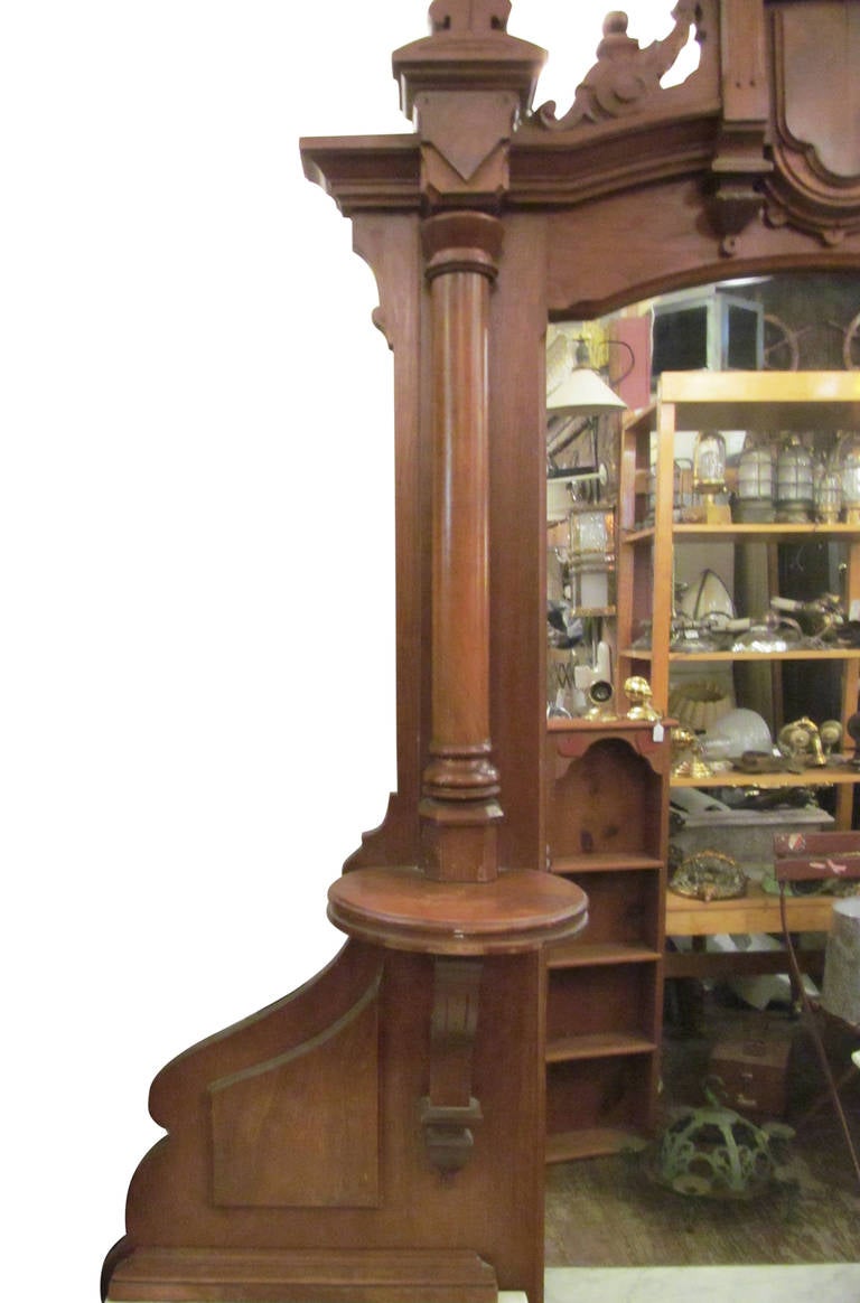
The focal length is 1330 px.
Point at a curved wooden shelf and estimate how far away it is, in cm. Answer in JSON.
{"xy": [456, 911], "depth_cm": 192.6}
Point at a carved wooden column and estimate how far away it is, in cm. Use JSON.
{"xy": [463, 555], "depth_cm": 202.1}
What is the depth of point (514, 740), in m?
2.120
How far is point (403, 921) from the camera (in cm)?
189.9
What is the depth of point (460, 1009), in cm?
199.4
